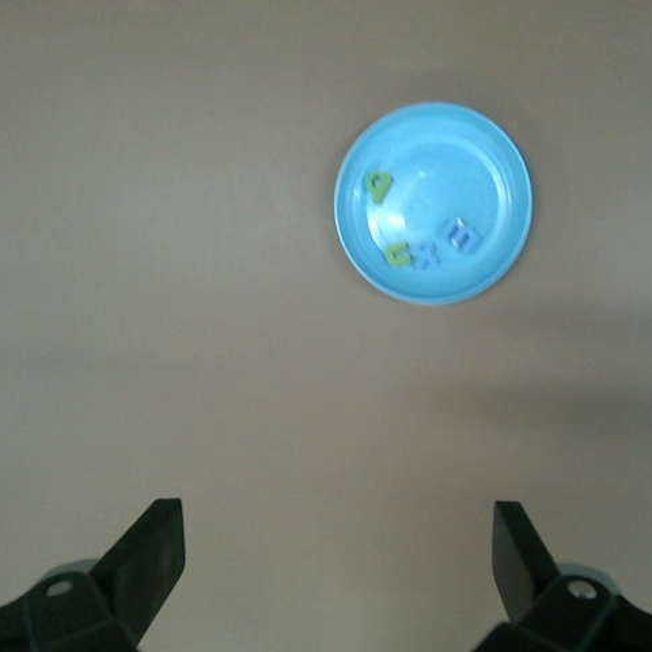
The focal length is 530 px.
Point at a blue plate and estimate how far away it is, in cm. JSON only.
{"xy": [476, 150], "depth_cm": 54.0}
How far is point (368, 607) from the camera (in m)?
0.626
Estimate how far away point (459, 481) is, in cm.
59.5
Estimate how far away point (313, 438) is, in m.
0.607
